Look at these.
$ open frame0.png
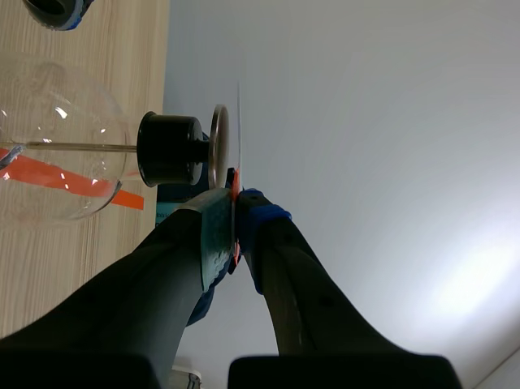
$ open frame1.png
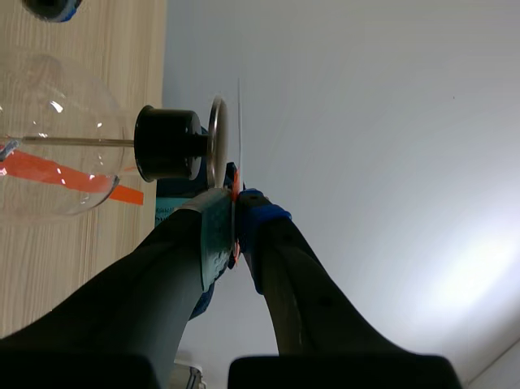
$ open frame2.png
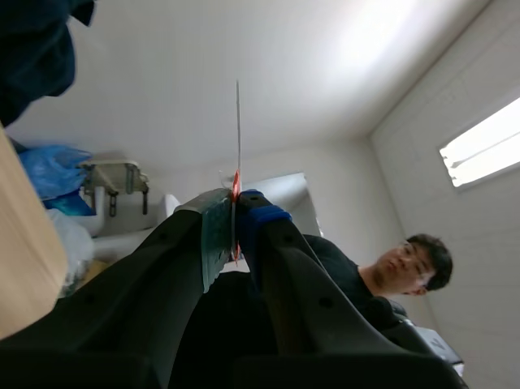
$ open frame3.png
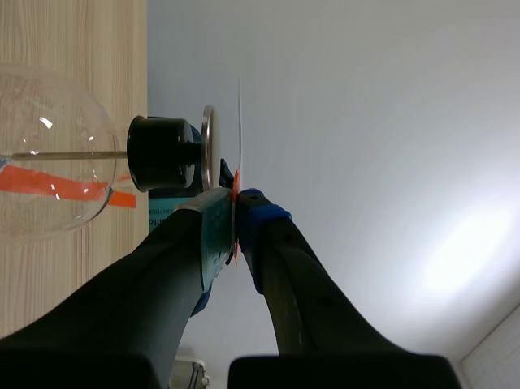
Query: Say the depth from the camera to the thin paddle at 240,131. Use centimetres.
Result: 101.2 cm.
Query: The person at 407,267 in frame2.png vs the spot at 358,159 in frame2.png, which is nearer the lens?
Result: The person at 407,267 in frame2.png.
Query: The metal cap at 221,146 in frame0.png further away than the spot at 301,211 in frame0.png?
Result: No.
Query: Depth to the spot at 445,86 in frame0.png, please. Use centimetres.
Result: 90.2 cm.
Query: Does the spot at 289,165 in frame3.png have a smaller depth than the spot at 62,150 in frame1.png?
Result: No.
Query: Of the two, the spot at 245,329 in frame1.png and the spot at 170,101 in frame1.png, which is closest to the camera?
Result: The spot at 170,101 in frame1.png.
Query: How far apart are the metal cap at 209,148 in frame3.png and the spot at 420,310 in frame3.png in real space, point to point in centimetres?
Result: 198.3 cm.
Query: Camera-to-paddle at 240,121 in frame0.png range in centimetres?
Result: 98.6 cm.
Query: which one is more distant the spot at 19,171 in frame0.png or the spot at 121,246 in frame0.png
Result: The spot at 121,246 in frame0.png.
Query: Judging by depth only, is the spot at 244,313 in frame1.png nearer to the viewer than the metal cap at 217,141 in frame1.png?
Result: No.
